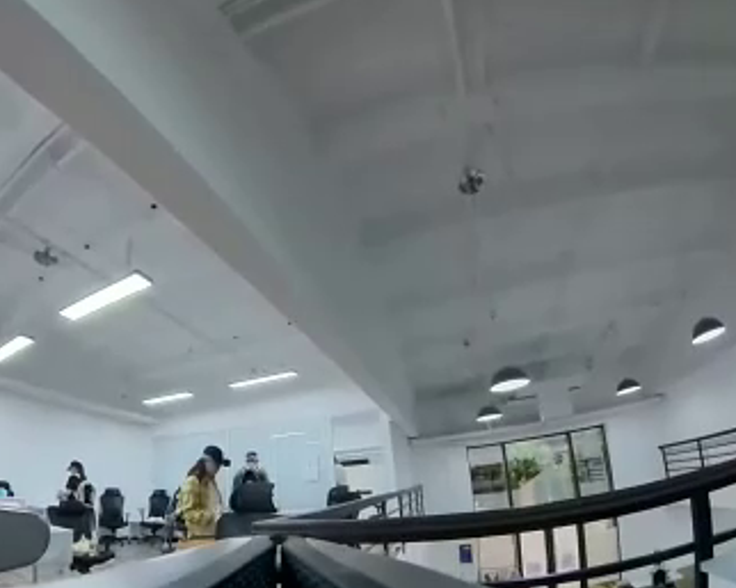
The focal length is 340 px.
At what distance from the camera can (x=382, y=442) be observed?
5.514 metres

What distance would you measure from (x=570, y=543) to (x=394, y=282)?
24.531 ft

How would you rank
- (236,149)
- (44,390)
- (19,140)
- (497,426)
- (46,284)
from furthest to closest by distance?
(497,426), (44,390), (46,284), (19,140), (236,149)

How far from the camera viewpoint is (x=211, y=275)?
4036mm

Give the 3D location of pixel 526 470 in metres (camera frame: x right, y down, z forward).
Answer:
(3.378, 3.359, 6.351)

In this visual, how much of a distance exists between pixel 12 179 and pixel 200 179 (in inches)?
94.97

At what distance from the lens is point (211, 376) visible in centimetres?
637.9

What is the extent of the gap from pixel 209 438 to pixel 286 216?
18.069 feet

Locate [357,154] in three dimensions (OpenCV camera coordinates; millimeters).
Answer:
(-61, -1207, 3035)

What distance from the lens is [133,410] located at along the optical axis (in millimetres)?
5618

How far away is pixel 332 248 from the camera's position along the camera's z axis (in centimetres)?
284.0

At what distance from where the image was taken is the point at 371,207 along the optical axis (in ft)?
11.792

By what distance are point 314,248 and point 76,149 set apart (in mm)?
1963

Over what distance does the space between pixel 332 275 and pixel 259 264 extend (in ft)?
3.419

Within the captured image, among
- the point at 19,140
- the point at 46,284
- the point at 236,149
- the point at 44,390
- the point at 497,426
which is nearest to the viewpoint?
the point at 236,149

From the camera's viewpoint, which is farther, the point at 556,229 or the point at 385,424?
the point at 385,424

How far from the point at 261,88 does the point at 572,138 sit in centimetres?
273.2

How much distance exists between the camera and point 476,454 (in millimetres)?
6668

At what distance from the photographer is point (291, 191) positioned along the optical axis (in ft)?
7.059

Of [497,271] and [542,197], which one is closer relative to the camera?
[542,197]

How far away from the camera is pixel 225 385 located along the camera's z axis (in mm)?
6299

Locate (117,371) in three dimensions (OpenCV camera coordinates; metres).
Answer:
(-5.036, 1.396, 5.696)

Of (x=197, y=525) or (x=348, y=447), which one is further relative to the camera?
(x=348, y=447)
